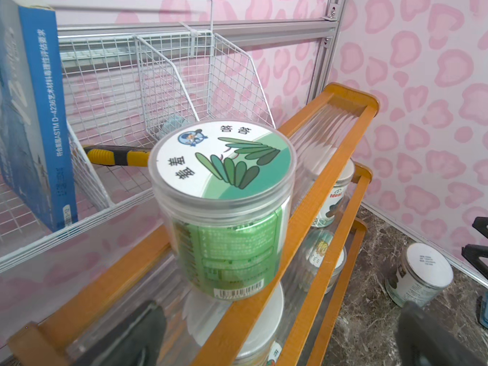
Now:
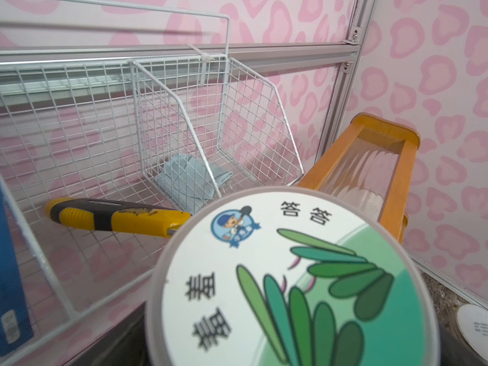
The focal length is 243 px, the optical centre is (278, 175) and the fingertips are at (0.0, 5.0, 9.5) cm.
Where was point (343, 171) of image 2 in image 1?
[314, 131]
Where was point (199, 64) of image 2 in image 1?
[189, 39]
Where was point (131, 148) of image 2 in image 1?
[136, 110]
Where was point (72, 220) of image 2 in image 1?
[97, 158]
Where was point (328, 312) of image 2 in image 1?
[243, 164]
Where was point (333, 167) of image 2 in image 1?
[302, 126]
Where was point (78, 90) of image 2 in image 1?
[96, 59]
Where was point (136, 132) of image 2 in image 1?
[140, 96]
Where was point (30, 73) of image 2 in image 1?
[63, 45]
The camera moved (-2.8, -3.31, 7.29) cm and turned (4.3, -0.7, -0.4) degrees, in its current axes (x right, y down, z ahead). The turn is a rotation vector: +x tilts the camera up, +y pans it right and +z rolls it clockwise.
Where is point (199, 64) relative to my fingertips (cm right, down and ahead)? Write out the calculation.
In image 1: (189, 39)
Lens distortion: small
Corrected for the turn = (189, 39) rotated by (-4.3, 0.7, 0.4) degrees = (196, 62)
Shift in x = 196 - 199 = -3 px, too small to triangulate
Depth by eye ≈ 25.9 cm
Right of the camera ≈ -8.4 cm
Down from the camera ≈ -11.0 cm
Offset = (right, down, depth) - fingertips = (-8.4, -11.0, 25.9) - (0.0, 5.0, 9.5) = (-8.4, -16.0, 16.4) cm
Would the fingertips close on that exact spot? no
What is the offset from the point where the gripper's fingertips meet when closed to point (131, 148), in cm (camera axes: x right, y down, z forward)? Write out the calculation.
In image 1: (136, 110)
Lens distortion: small, but non-square pixels can throw off triangulation
Depth by eye ≈ 27.9 cm
Right of the camera ≈ -16.9 cm
Down from the camera ≈ -2.9 cm
Offset = (right, down, depth) - fingertips = (-16.9, -2.9, 27.9) - (0.0, 5.0, 9.5) = (-16.9, -7.9, 18.4) cm
Would the fingertips close on that exact spot? no
